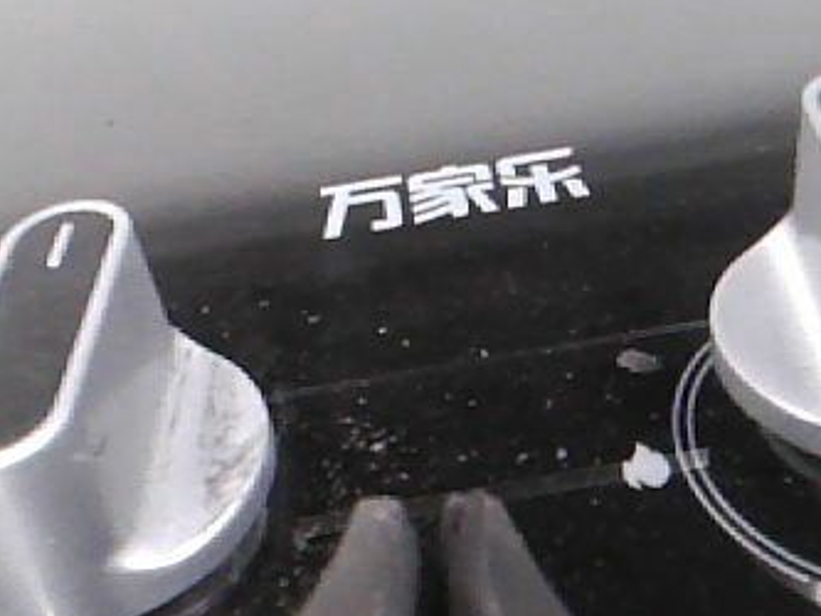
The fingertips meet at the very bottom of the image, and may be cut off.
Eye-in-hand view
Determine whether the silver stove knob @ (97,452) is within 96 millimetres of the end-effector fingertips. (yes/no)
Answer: Yes
